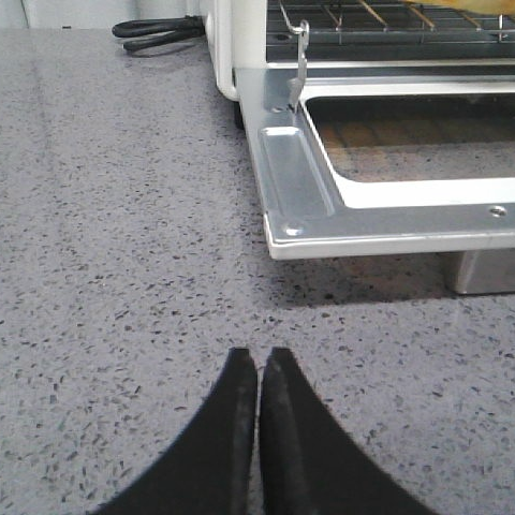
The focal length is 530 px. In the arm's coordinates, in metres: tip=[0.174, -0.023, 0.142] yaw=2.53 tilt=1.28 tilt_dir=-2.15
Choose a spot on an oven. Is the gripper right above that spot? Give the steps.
Oven: at (379, 142)
Spot straight below the gripper: (271, 484)
Offset right in the image ~ 0.068 m
Offset up in the image ~ 0.213 m
Image right, in the arm's axes = (cos(yaw), sin(yaw)) = (cos(2.53), sin(2.53)) = (-0.819, 0.574)
Image up, in the arm's axes = (-sin(yaw), cos(yaw)) = (-0.574, -0.819)
Move = offset right * image right + offset up * image up = 0.068 * (-0.819, 0.574) + 0.213 * (-0.574, -0.819) = (-0.178, -0.135) m
New position = tip + move = (0.174, -0.023) + (-0.178, -0.135) = (-0.004, -0.158) m
Distance to move = sqrt((-0.178)**2 + (-0.135)**2) = 0.223 m
Lined up (within 0.02 m)? 0.223 >= 0.02, so no
